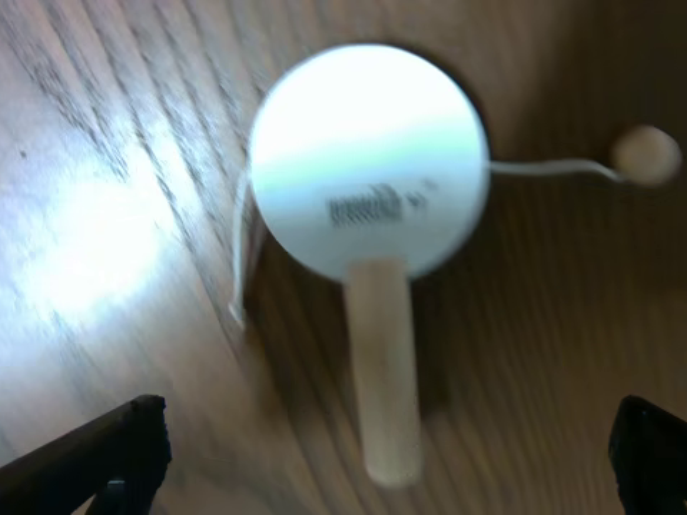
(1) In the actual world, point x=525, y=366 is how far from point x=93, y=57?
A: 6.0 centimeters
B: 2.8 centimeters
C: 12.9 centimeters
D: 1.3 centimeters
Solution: C
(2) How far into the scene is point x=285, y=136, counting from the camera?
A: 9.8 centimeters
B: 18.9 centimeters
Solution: A
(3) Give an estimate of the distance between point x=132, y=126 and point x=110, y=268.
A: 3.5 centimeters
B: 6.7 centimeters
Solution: A
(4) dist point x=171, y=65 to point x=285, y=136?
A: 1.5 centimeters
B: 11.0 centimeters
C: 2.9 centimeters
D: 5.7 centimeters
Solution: C
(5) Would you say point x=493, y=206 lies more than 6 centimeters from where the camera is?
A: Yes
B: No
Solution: A
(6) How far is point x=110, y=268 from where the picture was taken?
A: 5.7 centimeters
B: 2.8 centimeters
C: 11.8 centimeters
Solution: C
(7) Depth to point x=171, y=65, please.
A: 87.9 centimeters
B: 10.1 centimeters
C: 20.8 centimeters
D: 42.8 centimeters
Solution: B
